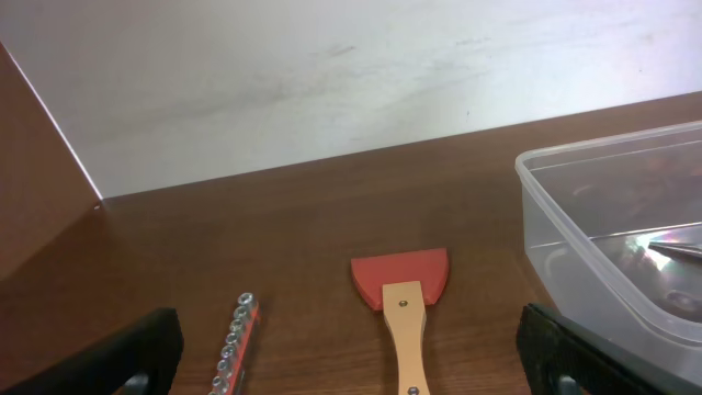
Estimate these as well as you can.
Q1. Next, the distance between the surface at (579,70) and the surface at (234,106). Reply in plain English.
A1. Measured in 3D, the distance from the surface at (579,70) to the surface at (234,106) is 56.1 centimeters.

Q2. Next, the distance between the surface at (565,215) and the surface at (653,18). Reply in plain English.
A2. Measured in 3D, the distance from the surface at (565,215) to the surface at (653,18) is 50.7 centimeters.

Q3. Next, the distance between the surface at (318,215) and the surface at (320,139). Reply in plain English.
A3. Measured in 3D, the distance from the surface at (318,215) to the surface at (320,139) is 19.5 centimeters.

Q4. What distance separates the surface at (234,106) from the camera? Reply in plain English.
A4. The range from the camera to the surface at (234,106) is 60.0 centimeters.

